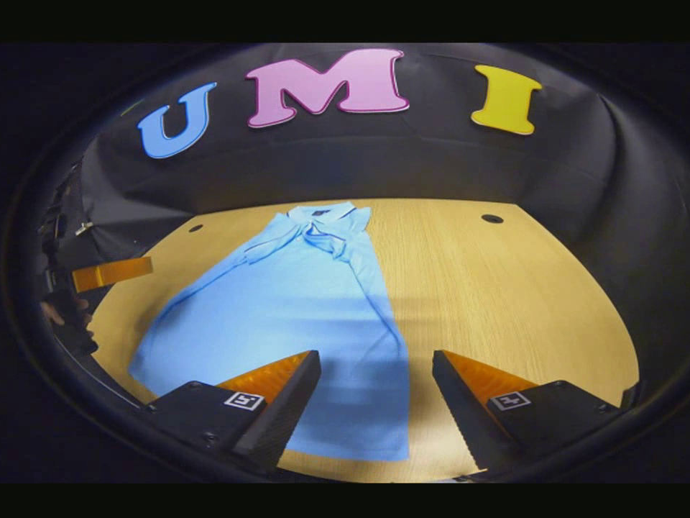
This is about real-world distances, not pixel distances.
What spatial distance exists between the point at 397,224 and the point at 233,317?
39.6 centimetres

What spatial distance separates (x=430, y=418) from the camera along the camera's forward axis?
0.468 ft

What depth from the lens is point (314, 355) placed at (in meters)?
0.14

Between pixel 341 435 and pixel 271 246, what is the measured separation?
0.42 m

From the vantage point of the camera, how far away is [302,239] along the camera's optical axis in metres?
0.47

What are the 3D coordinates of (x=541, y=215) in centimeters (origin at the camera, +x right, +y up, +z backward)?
(61.2, 18.3, -45.3)

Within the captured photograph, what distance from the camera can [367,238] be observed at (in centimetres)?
43.9

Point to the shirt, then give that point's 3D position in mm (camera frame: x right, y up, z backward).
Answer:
(289, 302), at (-86, -73, -318)

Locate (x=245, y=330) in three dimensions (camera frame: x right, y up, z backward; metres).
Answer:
(-0.152, -0.114, -0.280)

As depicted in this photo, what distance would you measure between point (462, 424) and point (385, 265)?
1.019 ft

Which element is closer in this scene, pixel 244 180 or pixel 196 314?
pixel 196 314

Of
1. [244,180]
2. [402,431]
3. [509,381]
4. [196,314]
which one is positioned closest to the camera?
[509,381]

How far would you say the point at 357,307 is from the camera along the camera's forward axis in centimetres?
29.2

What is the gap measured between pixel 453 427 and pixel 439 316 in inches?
6.64

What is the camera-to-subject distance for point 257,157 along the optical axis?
50.5 centimetres

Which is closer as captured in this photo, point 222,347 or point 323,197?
point 222,347

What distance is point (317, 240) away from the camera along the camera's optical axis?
430 millimetres

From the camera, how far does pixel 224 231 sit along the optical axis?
0.58 m
